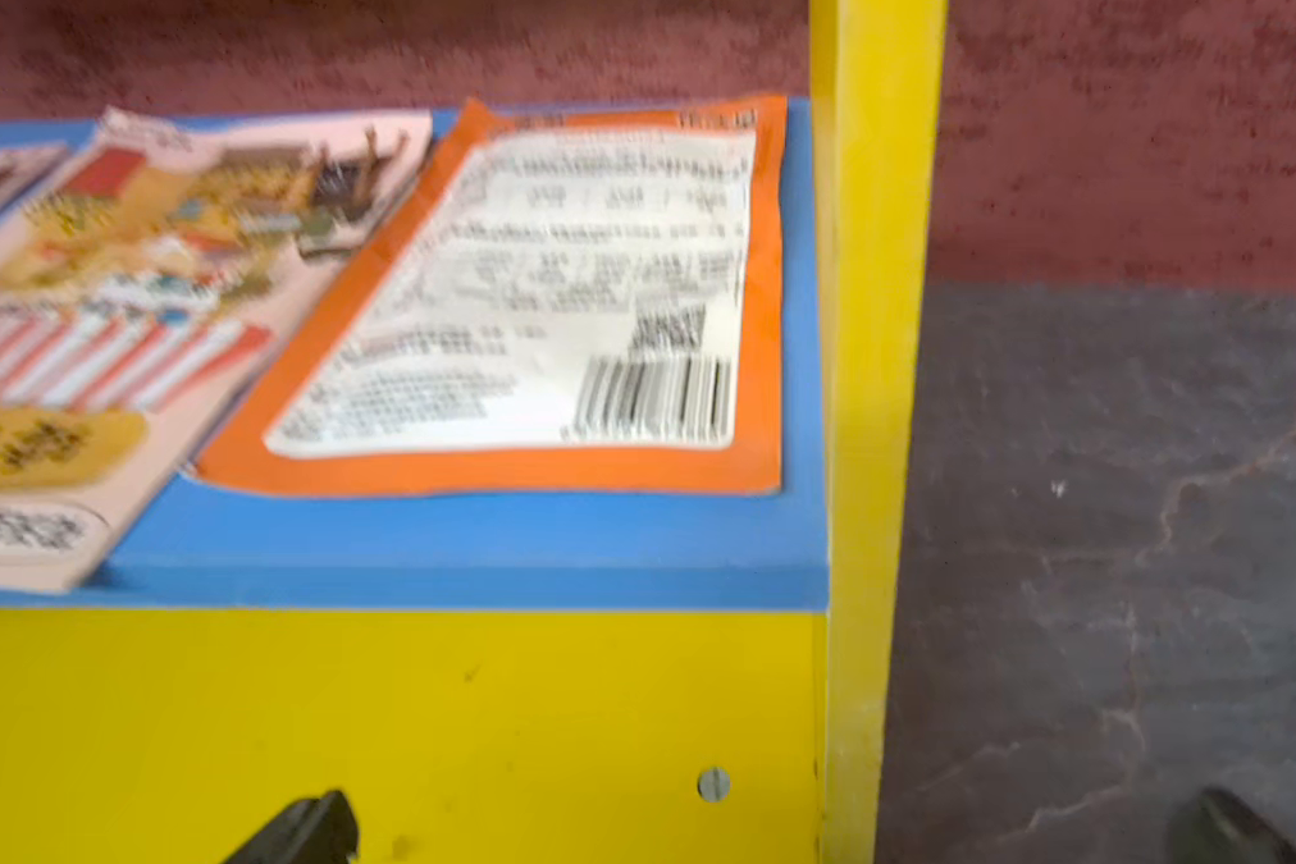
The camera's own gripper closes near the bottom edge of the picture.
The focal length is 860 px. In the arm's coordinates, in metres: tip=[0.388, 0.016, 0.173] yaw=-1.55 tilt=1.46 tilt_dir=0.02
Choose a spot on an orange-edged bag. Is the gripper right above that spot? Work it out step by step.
Orange-edged bag: pixel (546, 298)
Going straight down, the gripper lands: below the image
Error right in the image ≈ -0.049 m
Error up in the image ≈ 0.127 m
Image right, in the arm's axes = (cos(yaw), sin(yaw)) = (cos(-1.55), sin(-1.55)) = (0.021, -1.000)
Image up, in the arm's axes = (-sin(yaw), cos(yaw)) = (1.000, 0.021)
Move = error right × image right + error up × image up = -0.049 × (0.021, -1.000) + 0.127 × (1.000, 0.021) = (0.126, 0.052) m
Goal = tip + move = (0.388, 0.016) + (0.126, 0.052) = (0.514, 0.068) m
Distance to move = √(0.126² + 0.052²) = 0.136 m
Lined up (within 0.02 m)? 0.136 ≥ 0.02, so no
